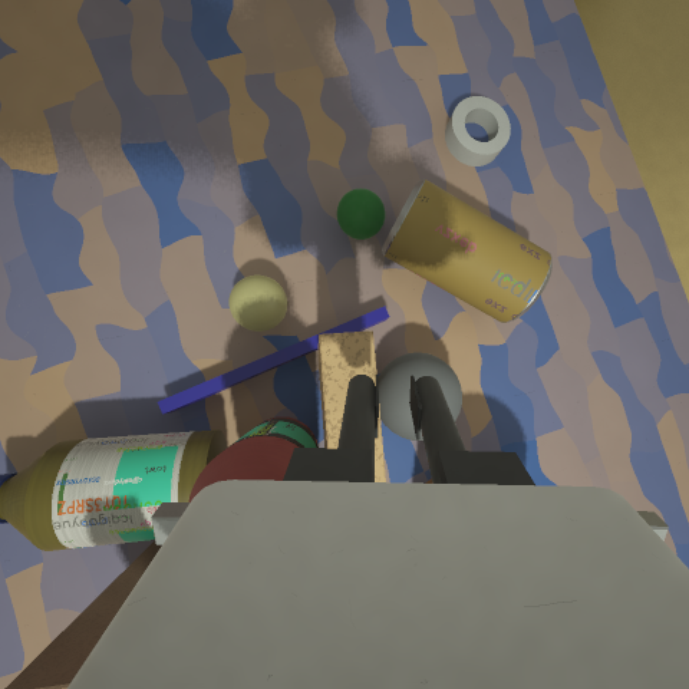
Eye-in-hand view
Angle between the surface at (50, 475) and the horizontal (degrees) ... 31
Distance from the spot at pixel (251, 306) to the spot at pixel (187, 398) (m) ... 0.083
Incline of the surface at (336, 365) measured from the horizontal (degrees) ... 0
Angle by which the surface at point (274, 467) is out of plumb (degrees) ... 25
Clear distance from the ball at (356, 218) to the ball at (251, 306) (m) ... 0.069
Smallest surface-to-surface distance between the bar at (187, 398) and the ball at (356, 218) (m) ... 0.058
